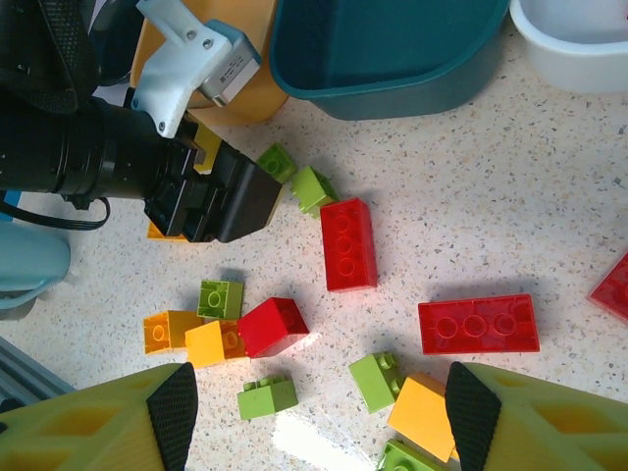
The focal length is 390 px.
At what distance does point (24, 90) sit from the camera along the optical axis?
0.165 metres

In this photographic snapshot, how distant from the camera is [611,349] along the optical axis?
0.689 feet

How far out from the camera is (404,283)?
0.272 m

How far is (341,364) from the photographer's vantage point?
0.283 meters

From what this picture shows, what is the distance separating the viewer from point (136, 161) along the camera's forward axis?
224 mm

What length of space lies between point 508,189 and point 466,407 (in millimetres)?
205

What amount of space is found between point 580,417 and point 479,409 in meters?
0.017

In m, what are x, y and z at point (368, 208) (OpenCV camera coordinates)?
(0.040, -0.023, 0.291)

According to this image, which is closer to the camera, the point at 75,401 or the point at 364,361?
the point at 75,401

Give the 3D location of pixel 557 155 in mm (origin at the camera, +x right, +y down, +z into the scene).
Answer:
(153, -53, 241)

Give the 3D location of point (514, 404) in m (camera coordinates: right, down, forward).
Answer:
(0.035, 0.029, 0.067)

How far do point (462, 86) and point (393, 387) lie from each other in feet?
0.630

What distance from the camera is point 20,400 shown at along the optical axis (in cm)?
46.9

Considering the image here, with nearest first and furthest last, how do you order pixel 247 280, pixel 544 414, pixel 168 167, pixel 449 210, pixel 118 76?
pixel 544 414, pixel 168 167, pixel 449 210, pixel 247 280, pixel 118 76

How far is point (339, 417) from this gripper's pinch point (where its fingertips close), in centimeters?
20.7

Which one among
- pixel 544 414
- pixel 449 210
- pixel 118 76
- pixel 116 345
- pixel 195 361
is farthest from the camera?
pixel 118 76

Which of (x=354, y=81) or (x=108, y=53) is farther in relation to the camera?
(x=108, y=53)

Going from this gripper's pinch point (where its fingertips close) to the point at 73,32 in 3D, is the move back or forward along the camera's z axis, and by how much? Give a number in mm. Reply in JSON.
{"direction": "forward", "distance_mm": 70}

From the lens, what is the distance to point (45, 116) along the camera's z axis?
18.7 centimetres

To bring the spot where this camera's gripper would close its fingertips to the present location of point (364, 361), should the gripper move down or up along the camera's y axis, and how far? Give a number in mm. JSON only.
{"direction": "down", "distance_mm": 43}

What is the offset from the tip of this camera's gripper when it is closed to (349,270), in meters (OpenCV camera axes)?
(0.023, -0.013, 0.177)

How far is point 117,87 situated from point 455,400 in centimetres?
54.5

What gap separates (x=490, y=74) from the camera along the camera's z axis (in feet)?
0.822

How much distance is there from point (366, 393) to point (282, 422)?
94 millimetres

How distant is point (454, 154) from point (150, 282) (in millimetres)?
316

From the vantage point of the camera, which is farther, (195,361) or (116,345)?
(116,345)

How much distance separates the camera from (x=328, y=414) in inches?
11.04
